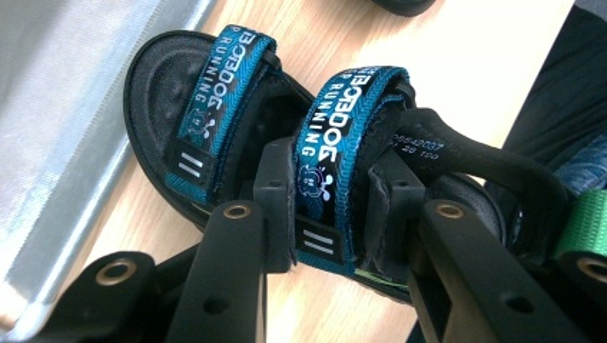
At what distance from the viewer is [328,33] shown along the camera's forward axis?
196 mm

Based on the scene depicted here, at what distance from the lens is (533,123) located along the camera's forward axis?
29.7 centimetres

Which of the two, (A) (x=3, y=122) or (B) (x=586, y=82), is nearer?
(A) (x=3, y=122)

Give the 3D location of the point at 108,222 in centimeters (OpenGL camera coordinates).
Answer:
(-11.5, -3.0, -18.1)

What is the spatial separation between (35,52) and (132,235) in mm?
118

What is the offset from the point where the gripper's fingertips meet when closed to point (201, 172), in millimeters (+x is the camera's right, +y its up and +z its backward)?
(-41, -5, -3)

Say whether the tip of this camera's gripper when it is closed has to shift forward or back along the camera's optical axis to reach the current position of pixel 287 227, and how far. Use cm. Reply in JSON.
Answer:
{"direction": "back", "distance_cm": 2.4}

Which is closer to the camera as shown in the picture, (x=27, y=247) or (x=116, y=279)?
(x=116, y=279)

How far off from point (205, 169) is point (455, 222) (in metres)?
0.08

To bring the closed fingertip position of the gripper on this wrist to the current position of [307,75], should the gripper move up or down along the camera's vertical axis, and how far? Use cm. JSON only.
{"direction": "up", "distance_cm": 5.6}

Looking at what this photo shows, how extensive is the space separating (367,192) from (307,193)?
0.02m

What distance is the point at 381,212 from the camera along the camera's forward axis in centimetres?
8.5

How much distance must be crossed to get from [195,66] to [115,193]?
0.10m

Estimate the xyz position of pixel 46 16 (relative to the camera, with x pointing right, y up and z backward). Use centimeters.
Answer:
(-14.7, 8.9, -17.6)

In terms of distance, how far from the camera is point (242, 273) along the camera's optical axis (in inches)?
2.32

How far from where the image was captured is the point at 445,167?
0.11 meters

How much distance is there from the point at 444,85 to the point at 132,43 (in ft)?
0.64

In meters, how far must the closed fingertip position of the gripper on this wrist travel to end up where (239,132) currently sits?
0.03

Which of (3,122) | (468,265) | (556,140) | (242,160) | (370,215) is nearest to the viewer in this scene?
(468,265)

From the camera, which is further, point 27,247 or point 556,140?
point 556,140

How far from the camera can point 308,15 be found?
7.64 inches

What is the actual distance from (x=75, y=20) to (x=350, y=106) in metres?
0.18

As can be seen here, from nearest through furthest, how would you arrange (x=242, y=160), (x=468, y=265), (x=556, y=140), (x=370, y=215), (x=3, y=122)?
(x=468, y=265) → (x=370, y=215) → (x=242, y=160) → (x=3, y=122) → (x=556, y=140)

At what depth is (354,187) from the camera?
94 mm

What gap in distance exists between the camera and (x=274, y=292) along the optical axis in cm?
19.2

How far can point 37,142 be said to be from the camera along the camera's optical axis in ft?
0.58

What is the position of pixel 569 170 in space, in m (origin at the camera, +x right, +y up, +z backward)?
(0.235, 0.001, -0.273)
